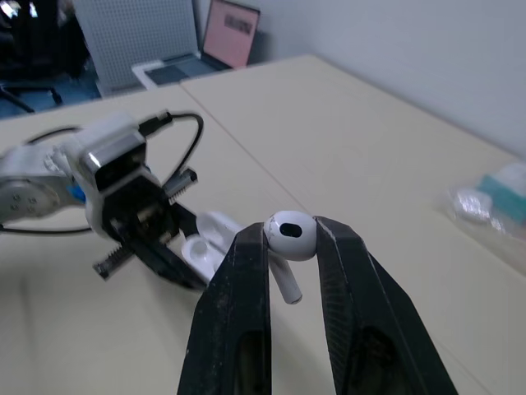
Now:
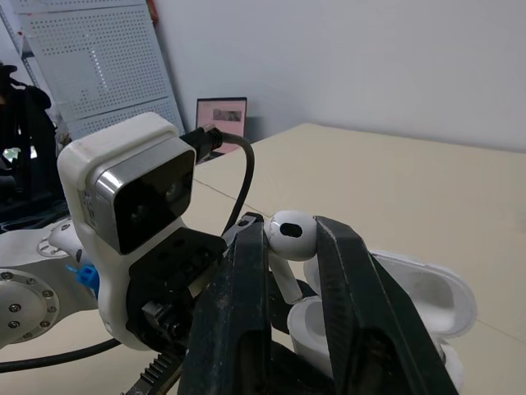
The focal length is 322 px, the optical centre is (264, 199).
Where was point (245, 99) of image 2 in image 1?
[258, 13]
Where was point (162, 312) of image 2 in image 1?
[121, 227]
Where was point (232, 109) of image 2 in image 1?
[243, 20]
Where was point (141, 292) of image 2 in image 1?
[110, 208]
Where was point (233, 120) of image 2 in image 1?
[243, 31]
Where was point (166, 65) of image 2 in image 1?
out of view
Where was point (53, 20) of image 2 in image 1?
out of view
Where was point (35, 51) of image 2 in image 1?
out of view
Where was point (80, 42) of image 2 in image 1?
out of view
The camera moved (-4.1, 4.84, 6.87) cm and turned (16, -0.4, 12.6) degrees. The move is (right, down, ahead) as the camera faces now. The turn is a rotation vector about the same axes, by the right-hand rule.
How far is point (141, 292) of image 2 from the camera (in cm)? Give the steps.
Same point in image 1: (110, 208)
Lens distortion: small
Corrected for the turn = (110, 208) rotated by (-16, 0.4, -12.6) degrees = (119, 336)
Parallax in y = 336 - 292 = 44 px
Pixels from centre = 336 - 199 = 137 px
Depth = (focal length * move down - pixels from centre * move ahead) / parallax = (322 * 4.84 - 137 * 6.87) / 44 = (1558.48 - 941.19) / 44 = 617.29 / 44 = 14.0 cm
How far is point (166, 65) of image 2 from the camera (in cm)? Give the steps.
Same point in image 1: out of view, so can't triangulate
Depth ~ 129.1 cm
